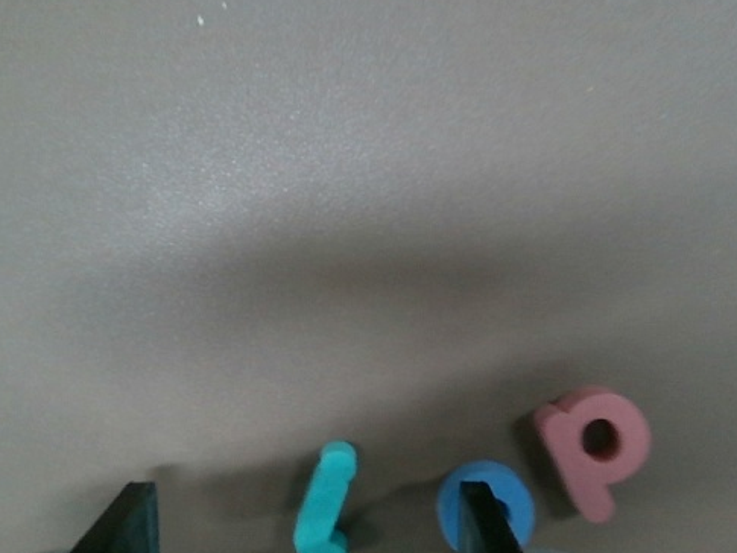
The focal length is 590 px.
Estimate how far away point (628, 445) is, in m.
0.156
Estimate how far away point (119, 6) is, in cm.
15.0
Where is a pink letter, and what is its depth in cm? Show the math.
Location: (588, 465)
Edges: (559, 471), (648, 427)
Size in the image = sqrt((648 - 559)^2 + (471 - 427)^2) = 99 px
Real size: about 2.7 cm
Distance = focal length * real size / size in the image = 590 * 2.7 / 99 = 16.1 cm
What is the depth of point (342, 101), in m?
0.153
